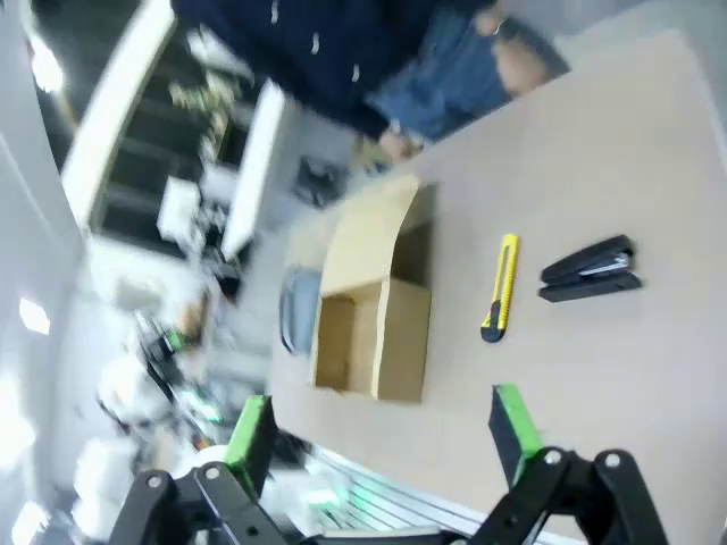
the spot at column 159, row 159 depth: 5.53 m
the spot at column 370, row 236 camera distance: 0.70 m
the spot at column 132, row 194 z distance from camera: 5.35 m
